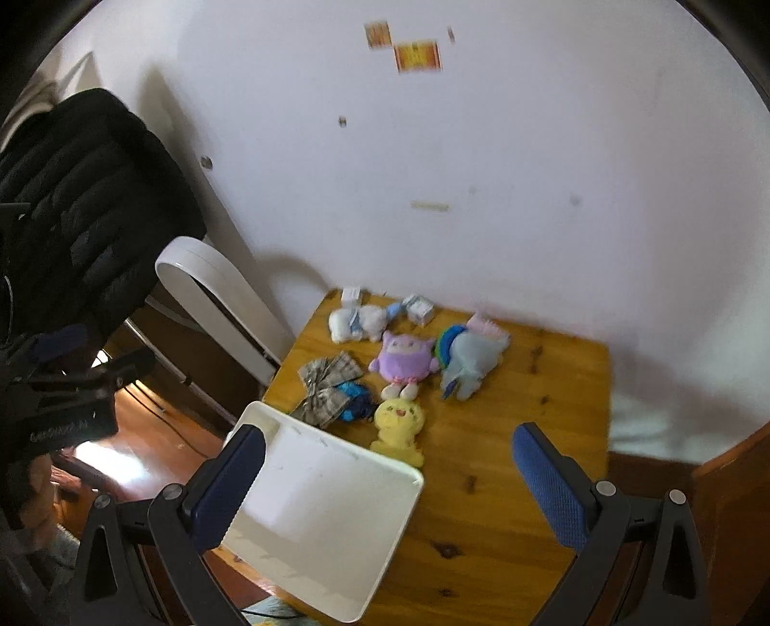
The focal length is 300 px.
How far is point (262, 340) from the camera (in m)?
0.631
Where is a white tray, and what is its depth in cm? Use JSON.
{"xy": [322, 518], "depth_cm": 39.3}
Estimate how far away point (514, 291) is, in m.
0.524
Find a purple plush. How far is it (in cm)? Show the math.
Location: (404, 361)
Edge pixels: (371, 362), (430, 373)
Apparent size = sqrt((430 - 371)**2 + (373 - 362)**2) = 60 px
Actual size ~ 10.7 cm
Depth = focal length * actual size / apparent size = 300 * 10.7 / 60 = 53.5 cm
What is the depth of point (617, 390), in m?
0.584
